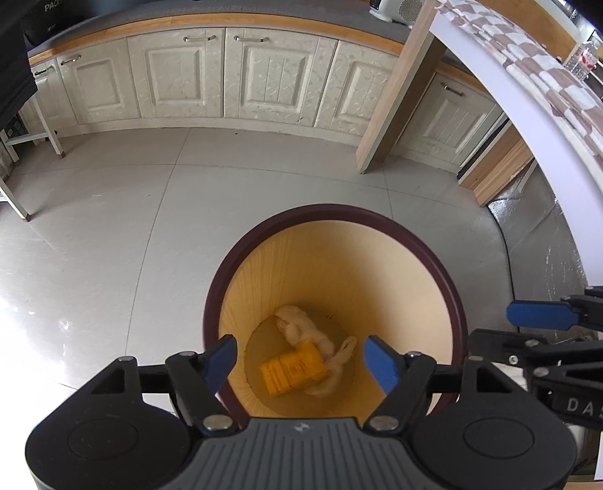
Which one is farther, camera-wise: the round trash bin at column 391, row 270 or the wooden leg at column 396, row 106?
the wooden leg
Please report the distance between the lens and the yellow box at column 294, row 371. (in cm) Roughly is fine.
40 cm
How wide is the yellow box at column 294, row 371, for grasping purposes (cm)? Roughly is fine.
6 cm
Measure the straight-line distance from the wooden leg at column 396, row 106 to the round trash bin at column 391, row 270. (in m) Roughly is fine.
0.66 m
